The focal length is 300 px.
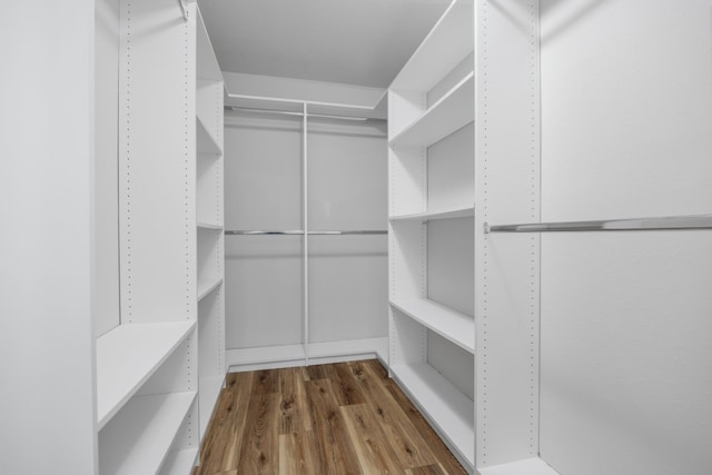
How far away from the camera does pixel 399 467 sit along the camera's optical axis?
130cm

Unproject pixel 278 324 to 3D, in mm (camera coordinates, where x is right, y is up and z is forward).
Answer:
(-645, -724, 2525)

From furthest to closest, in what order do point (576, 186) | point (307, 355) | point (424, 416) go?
point (307, 355) → point (424, 416) → point (576, 186)

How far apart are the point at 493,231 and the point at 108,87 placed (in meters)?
1.59

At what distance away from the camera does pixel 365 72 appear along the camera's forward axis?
8.07 feet

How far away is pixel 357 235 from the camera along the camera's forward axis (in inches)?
105

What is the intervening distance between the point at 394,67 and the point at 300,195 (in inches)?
49.6

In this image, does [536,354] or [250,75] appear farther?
[250,75]

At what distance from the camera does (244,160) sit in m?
2.46

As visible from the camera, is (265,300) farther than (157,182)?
Yes

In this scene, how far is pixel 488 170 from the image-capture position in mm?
1190

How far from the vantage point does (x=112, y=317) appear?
1.20 metres

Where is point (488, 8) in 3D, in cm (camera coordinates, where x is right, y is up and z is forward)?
(52, 90, 119)

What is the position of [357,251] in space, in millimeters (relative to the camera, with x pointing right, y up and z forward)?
(15, -128, 2682)

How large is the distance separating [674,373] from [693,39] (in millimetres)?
893

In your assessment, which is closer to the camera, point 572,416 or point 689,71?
point 689,71

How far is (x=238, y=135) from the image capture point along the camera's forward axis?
2.44m

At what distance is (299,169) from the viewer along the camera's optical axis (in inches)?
101

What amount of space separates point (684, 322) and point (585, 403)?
0.45 meters

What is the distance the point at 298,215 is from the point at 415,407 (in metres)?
1.65

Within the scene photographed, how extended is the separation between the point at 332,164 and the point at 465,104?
1.39 meters

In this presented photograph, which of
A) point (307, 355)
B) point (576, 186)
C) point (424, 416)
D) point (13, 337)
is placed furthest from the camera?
point (307, 355)

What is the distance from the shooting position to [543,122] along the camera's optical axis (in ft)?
4.05
